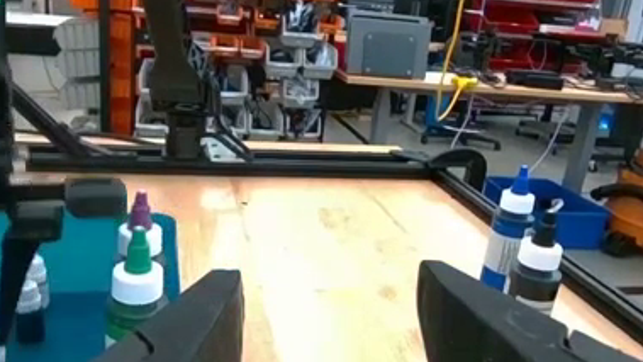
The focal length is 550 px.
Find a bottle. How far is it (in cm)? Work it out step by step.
Pixel: (134, 303)
Edges: (112, 286), (162, 289)
Apparent size = √((162 - 112)² + (289 - 286)²) = 50 px
True size ≈ 2.7 cm
Depth = focal length · true size / apparent size = 550 · 2.7 / 50 = 29.7 cm
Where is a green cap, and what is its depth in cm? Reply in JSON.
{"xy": [138, 254], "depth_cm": 29.5}
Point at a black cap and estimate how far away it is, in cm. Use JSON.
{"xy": [545, 226], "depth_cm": 38.6}
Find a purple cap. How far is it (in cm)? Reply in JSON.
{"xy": [138, 213], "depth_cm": 33.9}
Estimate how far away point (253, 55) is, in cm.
228.6
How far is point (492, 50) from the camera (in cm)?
273.2
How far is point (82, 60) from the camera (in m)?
2.666
